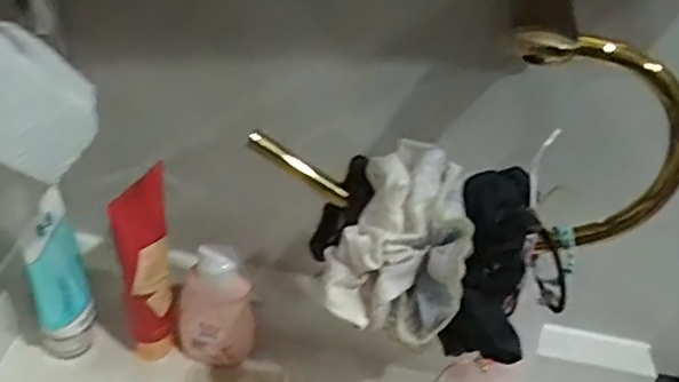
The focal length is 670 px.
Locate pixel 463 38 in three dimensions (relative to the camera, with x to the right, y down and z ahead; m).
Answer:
(0.068, -0.084, 0.366)

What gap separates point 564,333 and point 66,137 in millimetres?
389

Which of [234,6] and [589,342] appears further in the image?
[589,342]

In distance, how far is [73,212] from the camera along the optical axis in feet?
1.632

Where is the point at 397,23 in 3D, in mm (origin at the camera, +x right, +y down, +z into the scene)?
(33, -96, 382)

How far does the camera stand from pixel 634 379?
503 mm

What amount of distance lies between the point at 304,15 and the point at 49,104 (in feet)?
0.532

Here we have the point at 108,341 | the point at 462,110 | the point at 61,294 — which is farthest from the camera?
the point at 108,341

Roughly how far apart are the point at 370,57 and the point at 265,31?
0.068 meters

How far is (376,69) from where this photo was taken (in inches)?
16.04

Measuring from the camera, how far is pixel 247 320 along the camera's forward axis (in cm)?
50.4

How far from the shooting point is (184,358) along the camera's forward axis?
52.1 centimetres

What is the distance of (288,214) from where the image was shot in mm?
498

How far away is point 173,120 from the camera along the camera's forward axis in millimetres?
468

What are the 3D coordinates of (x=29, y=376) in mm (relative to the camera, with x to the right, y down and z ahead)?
(-232, 139, 499)

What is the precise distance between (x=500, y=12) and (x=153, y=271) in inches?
11.12

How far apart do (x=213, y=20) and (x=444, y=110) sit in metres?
0.156

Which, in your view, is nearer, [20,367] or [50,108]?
[50,108]

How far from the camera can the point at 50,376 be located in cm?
50.2

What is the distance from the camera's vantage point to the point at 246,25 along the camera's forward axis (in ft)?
1.361

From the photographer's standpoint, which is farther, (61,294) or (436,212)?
(61,294)

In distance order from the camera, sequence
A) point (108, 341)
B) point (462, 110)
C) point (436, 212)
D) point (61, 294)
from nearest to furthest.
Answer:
point (436, 212) → point (462, 110) → point (61, 294) → point (108, 341)
